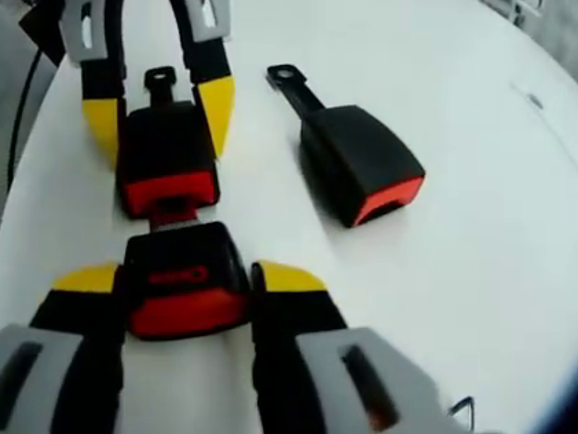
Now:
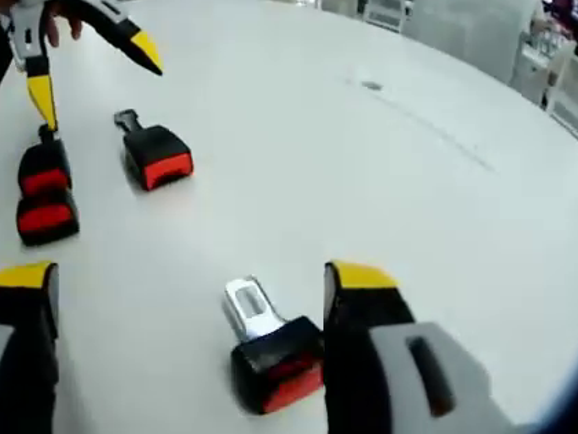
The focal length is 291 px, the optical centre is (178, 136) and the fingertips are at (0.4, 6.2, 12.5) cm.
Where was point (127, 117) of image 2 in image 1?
[289, 77]
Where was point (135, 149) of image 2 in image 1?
[338, 152]
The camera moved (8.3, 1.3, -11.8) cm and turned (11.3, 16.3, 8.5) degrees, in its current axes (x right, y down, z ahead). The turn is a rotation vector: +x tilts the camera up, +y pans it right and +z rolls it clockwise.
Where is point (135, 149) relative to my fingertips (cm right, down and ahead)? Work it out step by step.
Same point in image 1: (338, 152)
Lens distortion: too large to triangulate
Depth ≈ 26.3 cm
Right of the camera = (x - centre x) × depth / focal length = (135 - 178) × 26.3 / 291 = -3.9 cm
Down from the camera = (y - centre y) × depth / focal length = (149 - 136) × 26.3 / 291 = 1.2 cm
From the fingertips = (right, down, depth) - fingertips = (-3.9, 1.2, 26.3) - (0.4, 6.2, 12.5) = (-4.3, -5.0, 13.8) cm
Is that point where the fingertips would close? no
